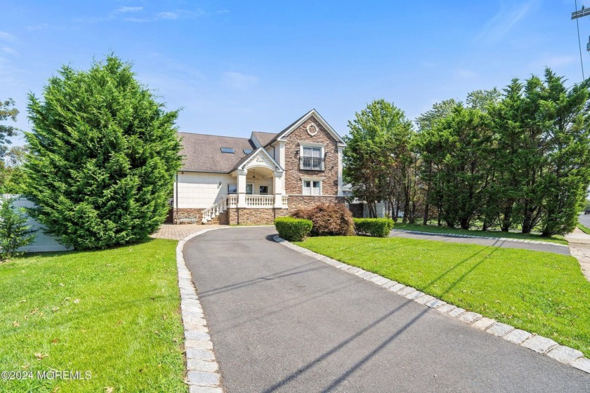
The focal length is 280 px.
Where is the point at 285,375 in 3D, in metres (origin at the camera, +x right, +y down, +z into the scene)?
(-0.10, 1.95, 3.09)

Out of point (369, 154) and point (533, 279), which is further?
point (369, 154)

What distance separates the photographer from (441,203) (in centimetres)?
2167

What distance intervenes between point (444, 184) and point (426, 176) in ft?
6.19

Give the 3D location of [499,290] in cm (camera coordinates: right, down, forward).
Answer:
(407, 188, 565)

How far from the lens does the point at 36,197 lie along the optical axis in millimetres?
9812

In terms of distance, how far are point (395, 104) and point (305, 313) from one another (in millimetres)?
33303

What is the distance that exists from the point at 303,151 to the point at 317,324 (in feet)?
71.5

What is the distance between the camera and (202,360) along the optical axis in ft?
10.9

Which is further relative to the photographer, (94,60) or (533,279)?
(94,60)

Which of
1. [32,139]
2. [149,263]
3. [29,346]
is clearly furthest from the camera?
[32,139]

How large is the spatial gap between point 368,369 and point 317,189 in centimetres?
2269

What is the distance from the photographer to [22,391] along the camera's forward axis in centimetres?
270

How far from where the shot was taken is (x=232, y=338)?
12.8 feet

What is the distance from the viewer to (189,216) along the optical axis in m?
22.2

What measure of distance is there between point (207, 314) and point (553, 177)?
1957cm

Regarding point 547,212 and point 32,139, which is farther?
point 547,212

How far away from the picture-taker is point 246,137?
98.1ft

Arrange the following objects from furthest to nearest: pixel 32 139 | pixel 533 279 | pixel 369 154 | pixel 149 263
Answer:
pixel 369 154 > pixel 32 139 > pixel 149 263 > pixel 533 279

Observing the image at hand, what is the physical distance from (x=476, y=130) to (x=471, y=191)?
14.9ft

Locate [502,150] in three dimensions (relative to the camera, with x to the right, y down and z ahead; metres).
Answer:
(13.34, -2.96, 18.27)

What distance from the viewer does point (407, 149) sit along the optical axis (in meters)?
24.5

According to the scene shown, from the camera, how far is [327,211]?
552 inches
